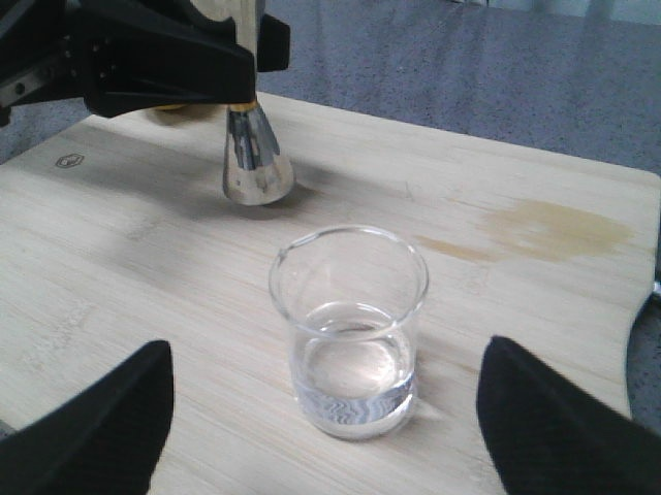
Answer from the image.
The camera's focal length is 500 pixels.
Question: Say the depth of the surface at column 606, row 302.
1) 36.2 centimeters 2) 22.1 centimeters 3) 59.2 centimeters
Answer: 2)

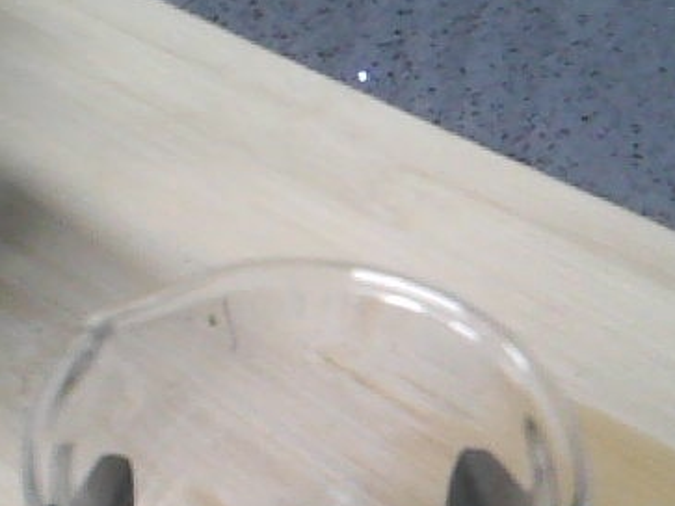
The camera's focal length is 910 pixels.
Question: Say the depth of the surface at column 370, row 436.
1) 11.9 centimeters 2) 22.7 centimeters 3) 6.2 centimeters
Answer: 1)

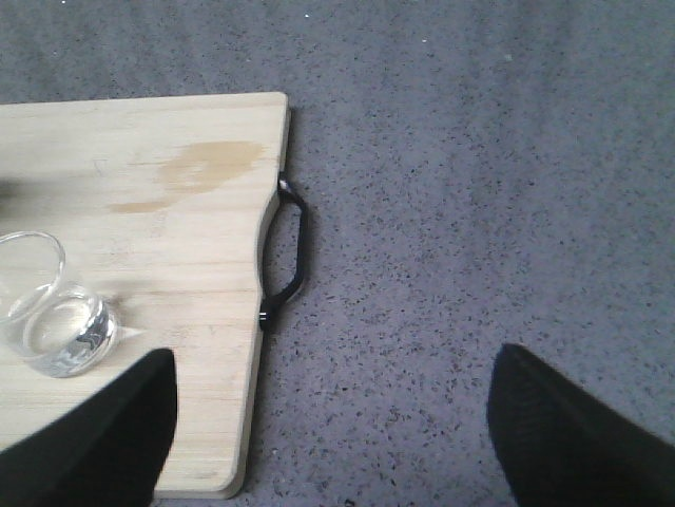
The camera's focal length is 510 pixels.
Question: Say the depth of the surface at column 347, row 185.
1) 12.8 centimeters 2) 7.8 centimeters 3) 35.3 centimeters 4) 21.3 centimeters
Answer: 3)

